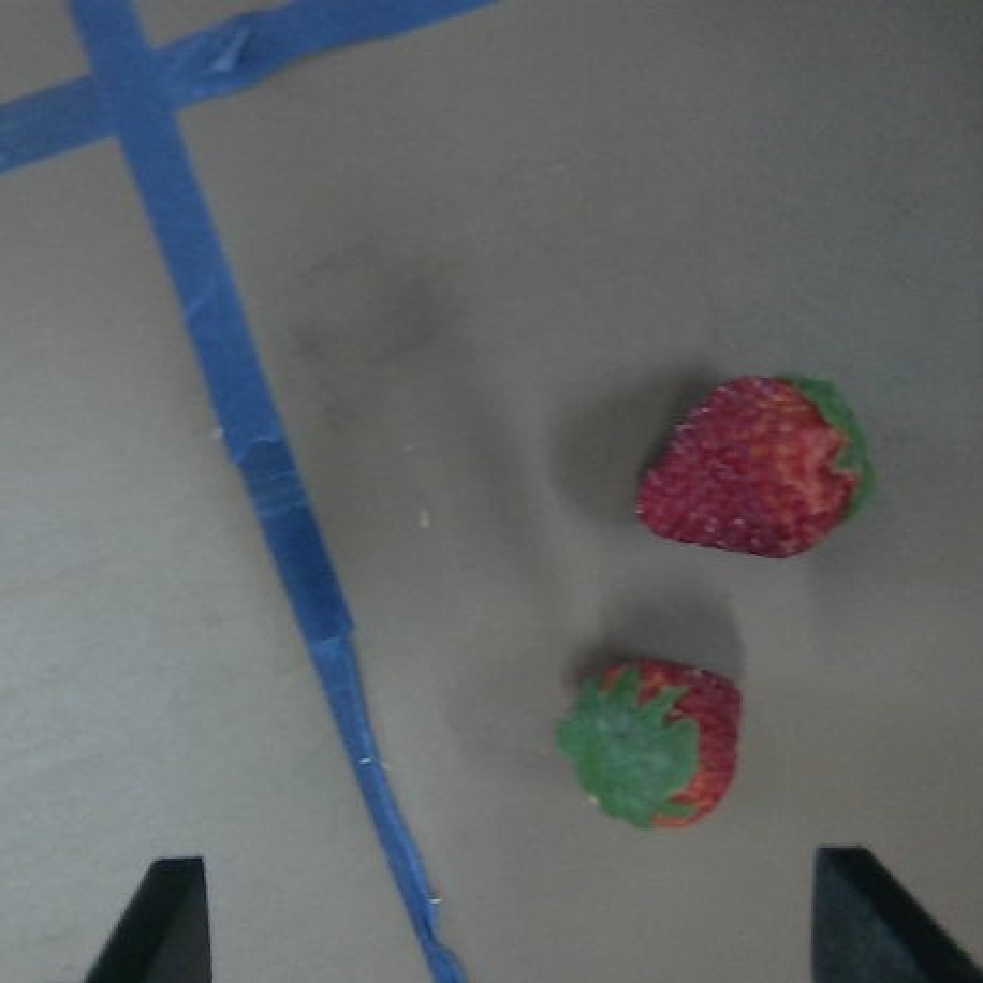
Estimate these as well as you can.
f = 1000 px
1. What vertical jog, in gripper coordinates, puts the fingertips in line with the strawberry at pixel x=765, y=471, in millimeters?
The gripper should go 65 millimeters up.
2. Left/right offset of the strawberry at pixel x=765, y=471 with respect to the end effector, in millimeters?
43 millimeters right, approximately.
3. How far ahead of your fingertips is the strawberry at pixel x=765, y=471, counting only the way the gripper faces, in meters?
I'd say 0.011 meters.
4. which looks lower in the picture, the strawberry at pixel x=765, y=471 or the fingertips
In the picture, the fingertips appear lower than the strawberry at pixel x=765, y=471.
